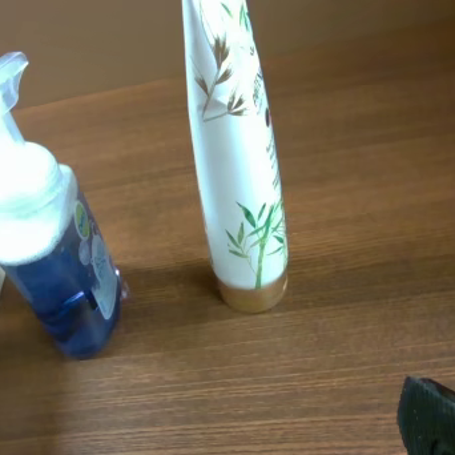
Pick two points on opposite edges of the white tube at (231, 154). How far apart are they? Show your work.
True size ≈ 4.0 cm
Opposite edges: (194, 160), (275, 148)
Size in the image = √((275 − 194)² + (160 − 148)²) = 82 px
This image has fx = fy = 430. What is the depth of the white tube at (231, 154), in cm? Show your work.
Depth = focal length × true size ÷ size in the image = 430 × 4.0 ÷ 82 = 21.0 cm
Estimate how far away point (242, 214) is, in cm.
22.6
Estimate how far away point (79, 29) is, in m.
0.534
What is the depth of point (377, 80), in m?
0.484
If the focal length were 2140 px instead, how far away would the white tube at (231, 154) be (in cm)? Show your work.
Depth = focal length × true size ÷ size in the image = 2140 × 4.0 ÷ 82 = 104.4 cm
